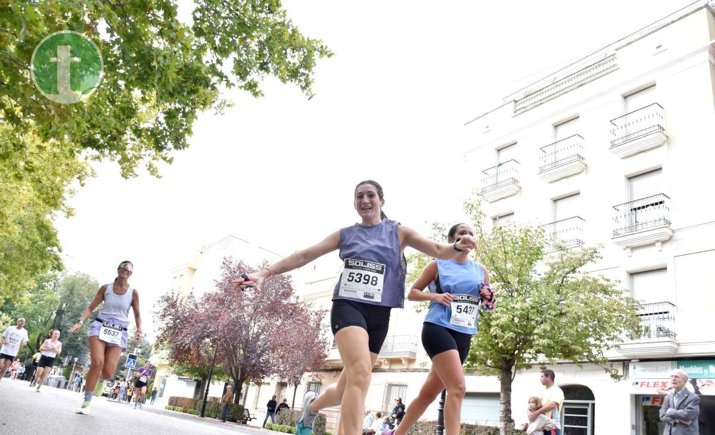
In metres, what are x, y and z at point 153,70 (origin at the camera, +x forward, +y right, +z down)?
(8.44, -3.07, -2.22)

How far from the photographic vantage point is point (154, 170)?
49.9 ft

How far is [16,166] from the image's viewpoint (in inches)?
507

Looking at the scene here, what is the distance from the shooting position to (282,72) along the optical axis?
38.1 feet

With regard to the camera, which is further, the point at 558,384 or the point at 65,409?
the point at 558,384

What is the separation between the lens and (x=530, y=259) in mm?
18438

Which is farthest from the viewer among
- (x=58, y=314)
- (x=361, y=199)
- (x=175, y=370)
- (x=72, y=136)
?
(x=58, y=314)

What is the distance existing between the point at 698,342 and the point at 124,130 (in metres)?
17.9

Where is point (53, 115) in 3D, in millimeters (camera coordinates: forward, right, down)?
(7266, -3945, -1317)

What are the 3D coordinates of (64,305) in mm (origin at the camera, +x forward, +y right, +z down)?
(67812, -35447, 10710)

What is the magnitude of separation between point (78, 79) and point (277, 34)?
5306mm

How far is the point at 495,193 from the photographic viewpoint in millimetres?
27156

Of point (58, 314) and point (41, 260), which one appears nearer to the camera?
point (41, 260)

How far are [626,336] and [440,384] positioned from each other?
1696cm

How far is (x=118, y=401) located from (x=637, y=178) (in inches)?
1226

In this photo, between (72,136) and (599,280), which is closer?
(72,136)

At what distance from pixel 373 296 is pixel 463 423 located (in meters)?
19.5

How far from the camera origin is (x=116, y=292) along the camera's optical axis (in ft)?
24.0

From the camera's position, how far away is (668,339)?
18188 mm

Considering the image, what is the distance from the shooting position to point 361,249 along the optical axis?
421 cm

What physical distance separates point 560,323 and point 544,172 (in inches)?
410

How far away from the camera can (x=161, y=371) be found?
62844 mm

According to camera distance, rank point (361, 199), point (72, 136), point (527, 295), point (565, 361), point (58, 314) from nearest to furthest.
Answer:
point (361, 199) → point (72, 136) → point (527, 295) → point (565, 361) → point (58, 314)
